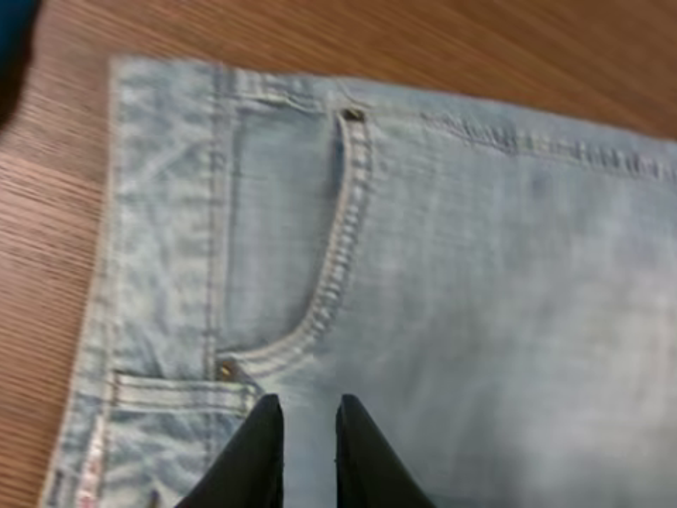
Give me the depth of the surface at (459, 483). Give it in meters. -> 0.219 m
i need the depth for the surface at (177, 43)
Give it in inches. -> 7.3 in
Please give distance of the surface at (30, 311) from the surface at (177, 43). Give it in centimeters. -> 12.0 cm
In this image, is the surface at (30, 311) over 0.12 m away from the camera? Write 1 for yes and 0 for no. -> 1
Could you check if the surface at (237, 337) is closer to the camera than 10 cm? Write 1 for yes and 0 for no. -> 0
